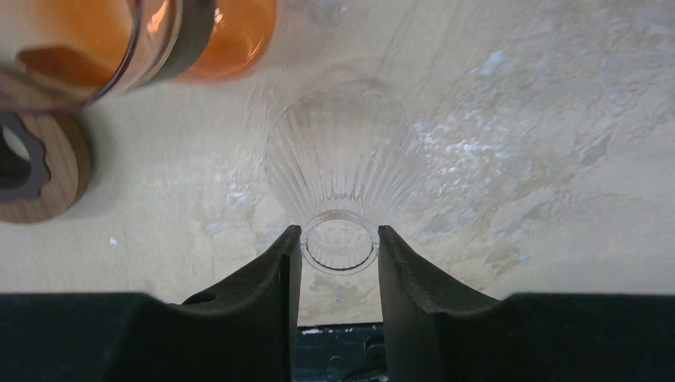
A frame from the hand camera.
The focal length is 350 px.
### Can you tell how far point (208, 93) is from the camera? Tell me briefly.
Point (208, 93) sits 22 centimetres from the camera.

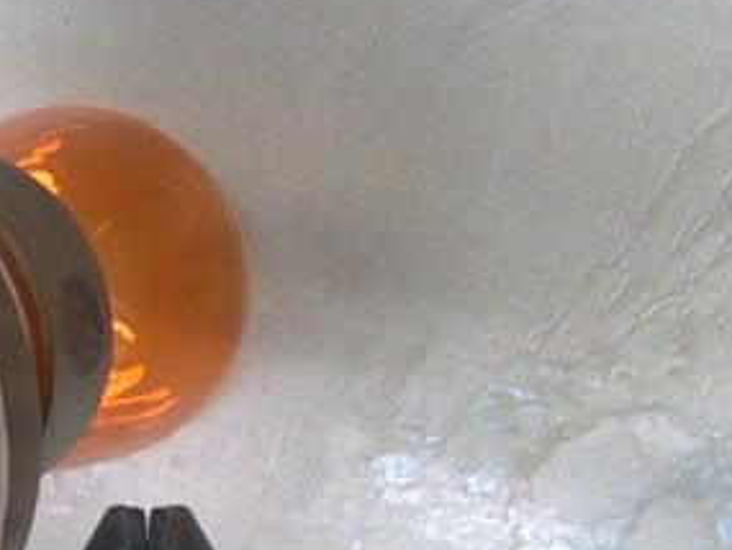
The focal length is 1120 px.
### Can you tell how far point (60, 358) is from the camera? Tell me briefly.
Point (60, 358) sits 18 centimetres from the camera.

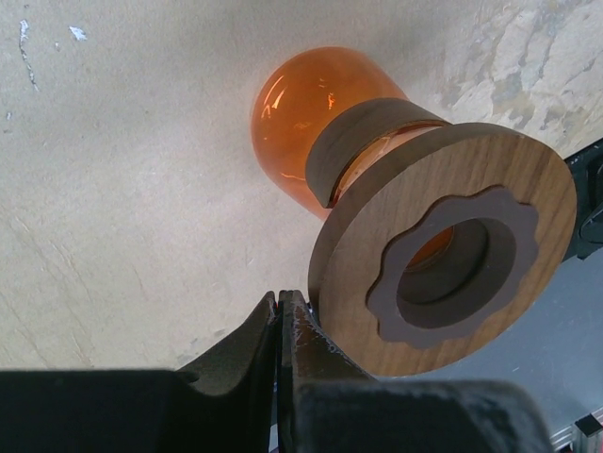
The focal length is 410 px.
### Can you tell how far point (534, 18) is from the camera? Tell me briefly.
Point (534, 18) sits 26 centimetres from the camera.

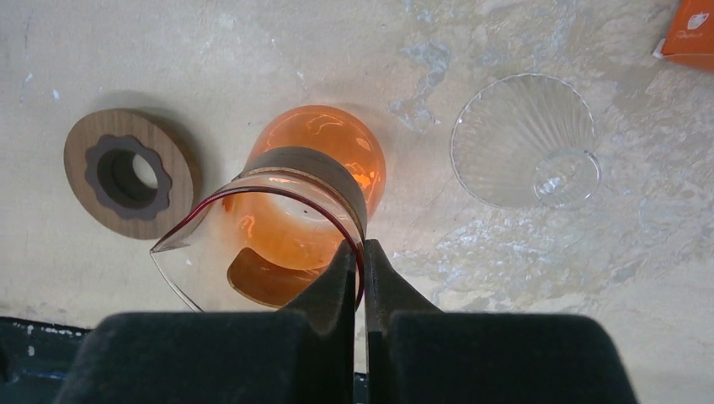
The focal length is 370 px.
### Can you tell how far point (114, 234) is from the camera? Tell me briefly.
Point (114, 234) sits 32 centimetres from the camera.

